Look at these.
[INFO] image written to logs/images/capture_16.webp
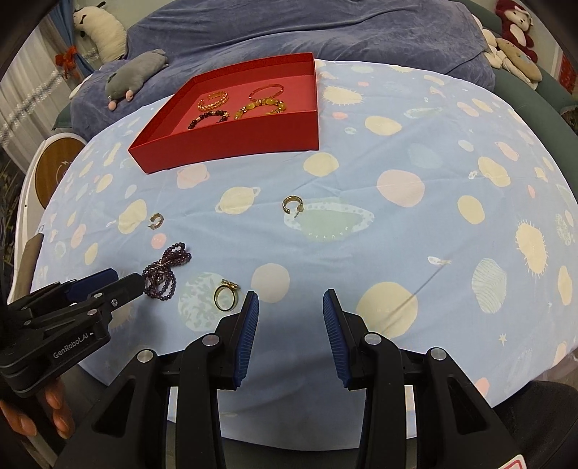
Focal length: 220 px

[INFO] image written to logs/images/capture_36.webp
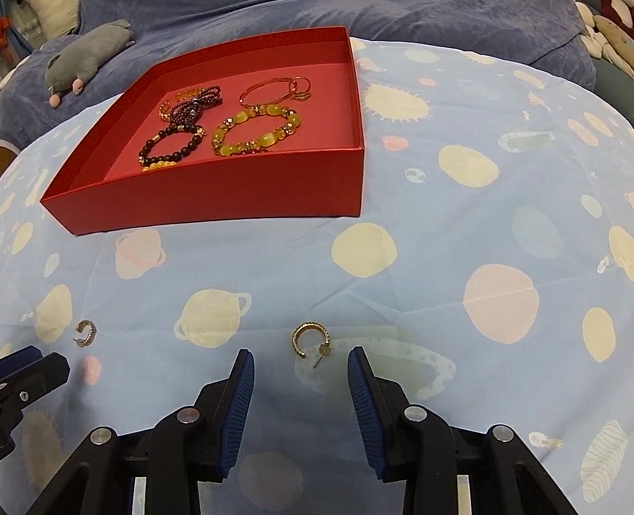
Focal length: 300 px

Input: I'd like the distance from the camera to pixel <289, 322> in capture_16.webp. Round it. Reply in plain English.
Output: The depth of pixel <289, 322> in capture_16.webp is 15 centimeters.
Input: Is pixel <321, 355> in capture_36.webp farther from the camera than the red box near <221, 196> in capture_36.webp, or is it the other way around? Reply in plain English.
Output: Measured from the camera, the farther of pixel <321, 355> in capture_36.webp and the red box near <221, 196> in capture_36.webp is the red box near <221, 196> in capture_36.webp.
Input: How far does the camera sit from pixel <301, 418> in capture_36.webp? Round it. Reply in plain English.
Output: The estimated depth of pixel <301, 418> in capture_36.webp from the camera is 12 centimeters.
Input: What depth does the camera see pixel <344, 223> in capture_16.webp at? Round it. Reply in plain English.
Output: Pixel <344, 223> in capture_16.webp appears at a camera distance of 18 centimeters.
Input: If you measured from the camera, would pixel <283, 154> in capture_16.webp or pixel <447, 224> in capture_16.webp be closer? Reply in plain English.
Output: Of pixel <283, 154> in capture_16.webp and pixel <447, 224> in capture_16.webp, the camera is closer to pixel <447, 224> in capture_16.webp.
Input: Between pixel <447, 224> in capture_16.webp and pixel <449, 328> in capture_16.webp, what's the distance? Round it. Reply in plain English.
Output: The 3D distance between pixel <447, 224> in capture_16.webp and pixel <449, 328> in capture_16.webp comes to 9 centimeters.
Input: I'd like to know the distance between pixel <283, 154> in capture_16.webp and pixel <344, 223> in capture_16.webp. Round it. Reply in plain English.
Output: From pixel <283, 154> in capture_16.webp to pixel <344, 223> in capture_16.webp it is 11 centimeters.
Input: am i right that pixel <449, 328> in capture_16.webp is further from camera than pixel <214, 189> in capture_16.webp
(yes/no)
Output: No.
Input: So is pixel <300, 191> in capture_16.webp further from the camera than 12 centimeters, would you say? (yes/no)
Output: Yes.
